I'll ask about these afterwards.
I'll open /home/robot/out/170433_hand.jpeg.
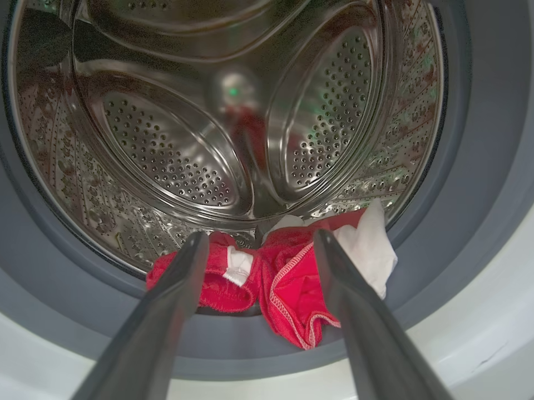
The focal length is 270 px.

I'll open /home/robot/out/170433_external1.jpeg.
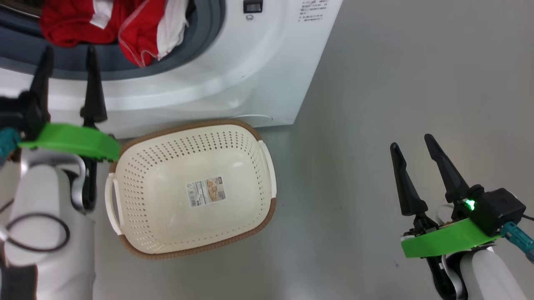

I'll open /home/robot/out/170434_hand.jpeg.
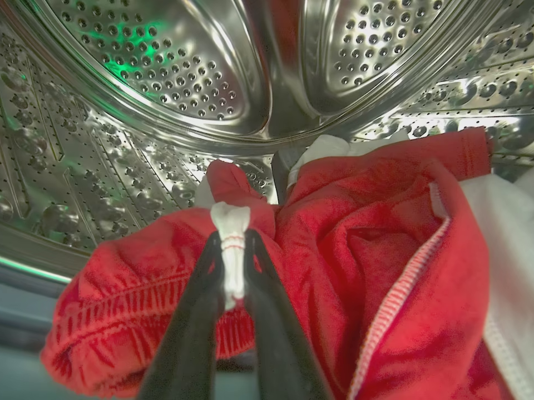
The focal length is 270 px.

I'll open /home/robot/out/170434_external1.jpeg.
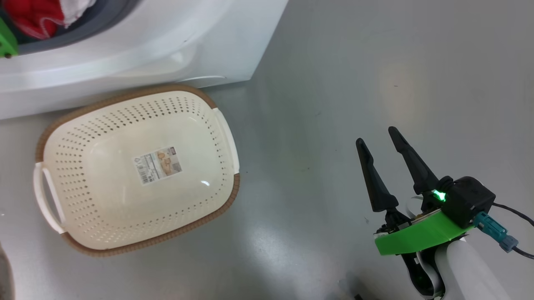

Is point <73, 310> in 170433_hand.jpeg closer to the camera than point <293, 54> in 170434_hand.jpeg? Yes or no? Yes
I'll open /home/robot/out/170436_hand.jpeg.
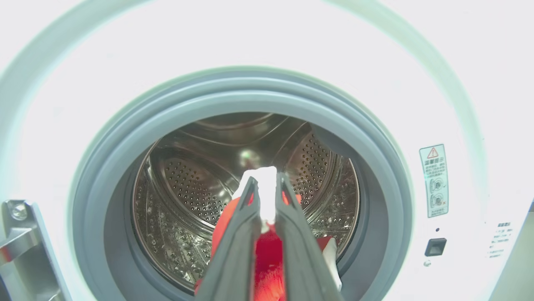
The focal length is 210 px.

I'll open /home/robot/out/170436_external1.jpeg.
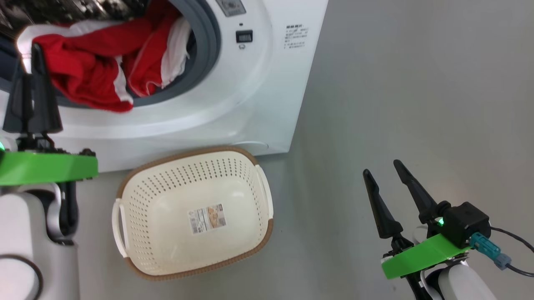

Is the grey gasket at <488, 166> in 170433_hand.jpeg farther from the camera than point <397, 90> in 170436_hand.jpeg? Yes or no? No
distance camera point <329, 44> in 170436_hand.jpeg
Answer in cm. 13.5 cm
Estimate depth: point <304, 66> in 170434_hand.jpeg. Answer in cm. 29.3 cm
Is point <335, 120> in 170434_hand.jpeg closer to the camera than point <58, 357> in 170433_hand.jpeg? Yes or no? No
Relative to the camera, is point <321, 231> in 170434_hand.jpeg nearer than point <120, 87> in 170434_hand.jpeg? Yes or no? Yes
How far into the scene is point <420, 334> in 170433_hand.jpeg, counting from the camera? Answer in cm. 17.8 cm
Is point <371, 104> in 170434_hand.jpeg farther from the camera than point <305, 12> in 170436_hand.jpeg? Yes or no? Yes
